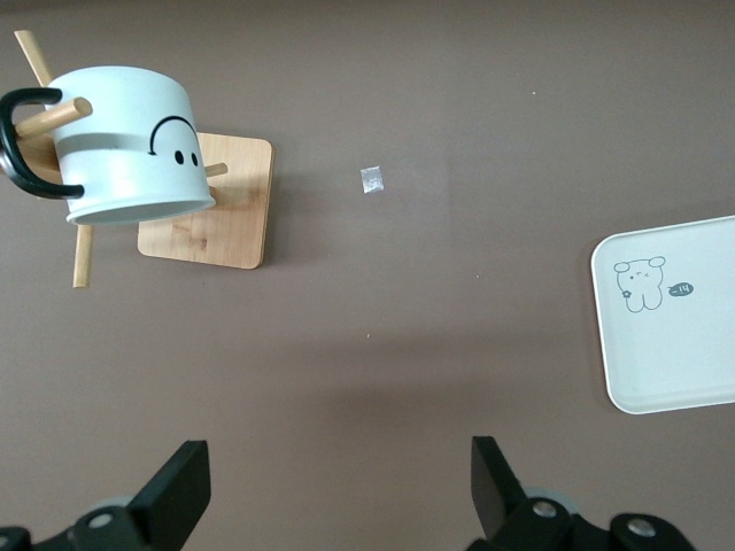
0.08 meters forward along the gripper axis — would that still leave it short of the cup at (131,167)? yes
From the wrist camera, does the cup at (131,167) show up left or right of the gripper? To reach the cup at (131,167), the hand has to go left.
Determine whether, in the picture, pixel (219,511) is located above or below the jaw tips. In the picture, pixel (219,511) is below the jaw tips.
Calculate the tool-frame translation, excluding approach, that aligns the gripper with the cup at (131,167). To line the gripper up with the cup at (131,167) in its own frame, it should move 0.139 meters to the left and 0.123 meters up.
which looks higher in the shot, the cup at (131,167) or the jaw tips In the shot, the cup at (131,167) appears higher than the jaw tips.
